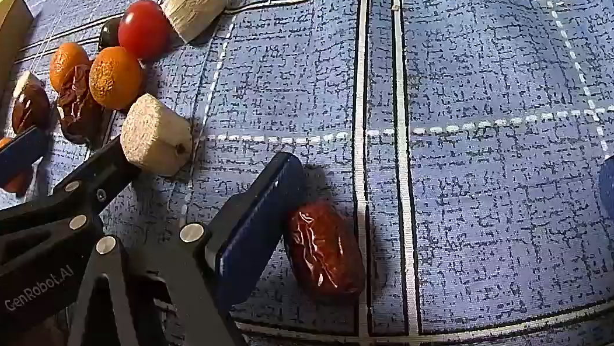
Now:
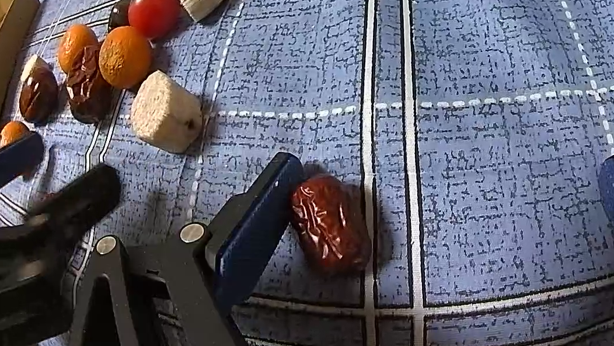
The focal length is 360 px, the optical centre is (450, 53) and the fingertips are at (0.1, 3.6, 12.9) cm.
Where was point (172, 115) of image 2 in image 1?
[161, 139]
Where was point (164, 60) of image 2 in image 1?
[153, 81]
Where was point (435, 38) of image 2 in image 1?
[428, 60]
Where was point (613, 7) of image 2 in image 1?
[609, 25]
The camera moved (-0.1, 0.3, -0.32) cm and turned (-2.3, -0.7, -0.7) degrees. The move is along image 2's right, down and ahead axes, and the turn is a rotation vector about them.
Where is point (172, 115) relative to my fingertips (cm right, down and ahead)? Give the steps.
In image 1: (161, 139)
Lens distortion: too large to triangulate
Estimated depth: about 10.1 cm
Right of the camera: about -10.2 cm
Down from the camera: about 2.3 cm
Offset = (right, down, depth) - fingertips = (-10.2, 2.3, 10.1) - (0.1, 3.6, 12.9) = (-10.3, -1.3, -2.8) cm
Between the fingers? no
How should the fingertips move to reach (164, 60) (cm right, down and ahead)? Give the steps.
In image 1: (153, 81)
Lens distortion: too large to triangulate
Estimated depth: about 13.8 cm
Right of the camera: about -14.3 cm
Down from the camera: about 0.4 cm
Offset = (right, down, depth) - fingertips = (-14.3, 0.4, 13.8) - (0.1, 3.6, 12.9) = (-14.4, -3.2, 0.9) cm
Between the fingers? no
